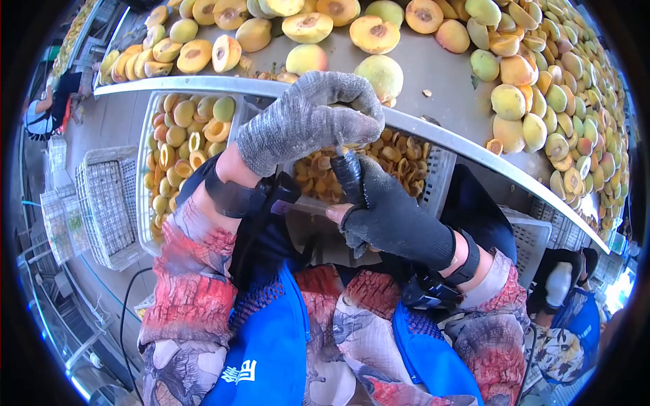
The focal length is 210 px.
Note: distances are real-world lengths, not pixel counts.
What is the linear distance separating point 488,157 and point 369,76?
7.31 inches

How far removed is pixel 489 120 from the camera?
0.243 metres

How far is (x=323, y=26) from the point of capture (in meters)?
0.201

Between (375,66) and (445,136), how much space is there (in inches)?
4.64

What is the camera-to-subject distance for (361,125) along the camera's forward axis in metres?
0.136

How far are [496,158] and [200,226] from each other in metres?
0.358

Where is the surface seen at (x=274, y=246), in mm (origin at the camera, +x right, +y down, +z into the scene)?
(-85, 82, 317)

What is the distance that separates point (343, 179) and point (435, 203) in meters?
0.324

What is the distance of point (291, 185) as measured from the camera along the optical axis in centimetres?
22.0

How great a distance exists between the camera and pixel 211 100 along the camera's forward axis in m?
0.389

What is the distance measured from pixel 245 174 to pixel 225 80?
151mm

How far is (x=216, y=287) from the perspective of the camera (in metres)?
0.185

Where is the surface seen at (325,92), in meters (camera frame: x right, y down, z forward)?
(-0.002, -0.075, 0.139)

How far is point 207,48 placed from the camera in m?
0.227

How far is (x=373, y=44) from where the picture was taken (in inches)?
8.07

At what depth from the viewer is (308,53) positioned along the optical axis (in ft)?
0.725

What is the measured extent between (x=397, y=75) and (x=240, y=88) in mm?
197

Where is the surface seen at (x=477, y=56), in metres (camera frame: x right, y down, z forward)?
(0.231, -0.215, 0.205)
